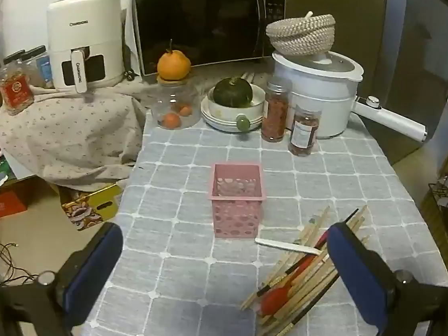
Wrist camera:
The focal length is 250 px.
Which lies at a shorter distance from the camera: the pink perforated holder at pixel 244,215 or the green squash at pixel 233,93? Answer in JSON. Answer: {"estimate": "pink perforated holder"}
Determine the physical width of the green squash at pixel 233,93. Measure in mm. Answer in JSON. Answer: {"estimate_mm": 98}
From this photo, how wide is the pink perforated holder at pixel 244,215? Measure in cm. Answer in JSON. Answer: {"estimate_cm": 6.9}
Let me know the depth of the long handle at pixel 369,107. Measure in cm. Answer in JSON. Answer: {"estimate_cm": 50.9}
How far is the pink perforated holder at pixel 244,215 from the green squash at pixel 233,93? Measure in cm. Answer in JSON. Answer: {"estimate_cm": 33.5}
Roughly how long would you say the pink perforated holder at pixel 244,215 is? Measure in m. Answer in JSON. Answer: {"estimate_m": 0.118}
